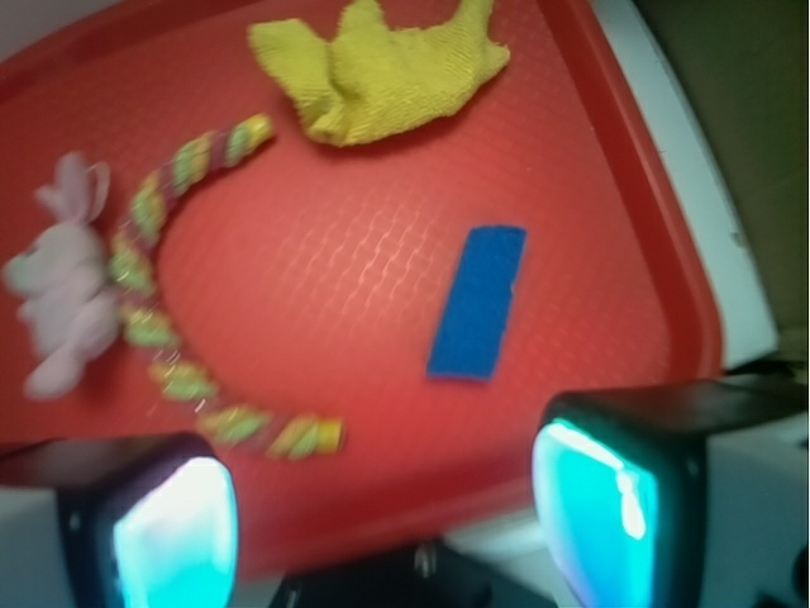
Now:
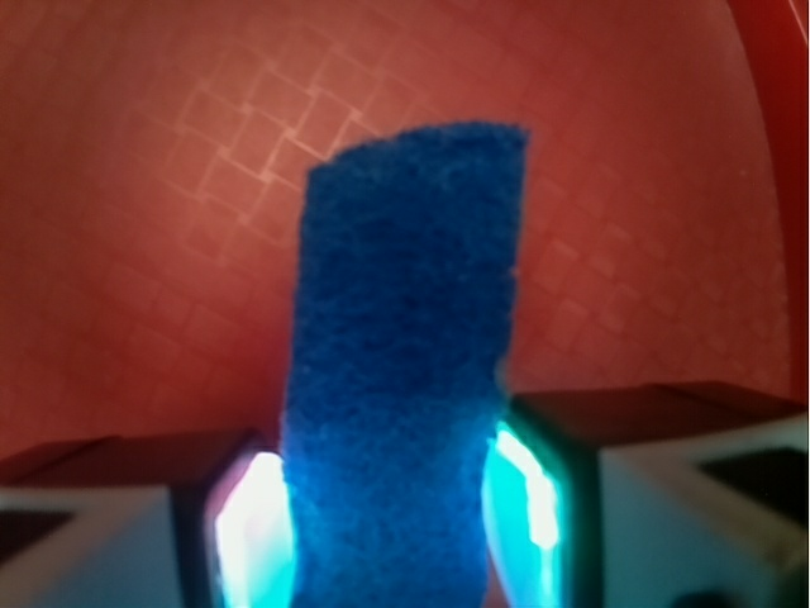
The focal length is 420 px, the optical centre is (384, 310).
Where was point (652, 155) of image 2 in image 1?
[570, 223]
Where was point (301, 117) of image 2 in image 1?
[435, 217]
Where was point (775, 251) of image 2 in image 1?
[640, 259]
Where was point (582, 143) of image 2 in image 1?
[540, 221]
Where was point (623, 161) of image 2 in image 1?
[558, 227]
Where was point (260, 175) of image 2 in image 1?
[421, 237]
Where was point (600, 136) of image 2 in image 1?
[547, 218]
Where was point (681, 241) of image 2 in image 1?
[589, 256]
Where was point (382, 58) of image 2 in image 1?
[463, 197]
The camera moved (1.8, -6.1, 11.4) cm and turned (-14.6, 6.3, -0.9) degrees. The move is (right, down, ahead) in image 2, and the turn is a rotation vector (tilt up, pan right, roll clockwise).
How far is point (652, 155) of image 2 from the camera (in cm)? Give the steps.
In image 1: (570, 223)
Lens distortion: too large to triangulate
Depth ~ 7.6 cm
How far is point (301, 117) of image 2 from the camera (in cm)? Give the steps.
In image 1: (435, 217)
Lens distortion: small
Without the rotation = (435, 217) rotated by (14.6, -6.3, 0.9) degrees = (393, 97)
Shift in x = 393 - 301 = 92 px
Pixels from centre = 393 - 384 = 9 px
Depth = (focal length * move right - pixels from centre * move ahead) / shift = (420 * 1.8 - 9 * 11.4) / 92 = (756 - 102.6) / 92 = 653.4 / 92 = 7.1 cm
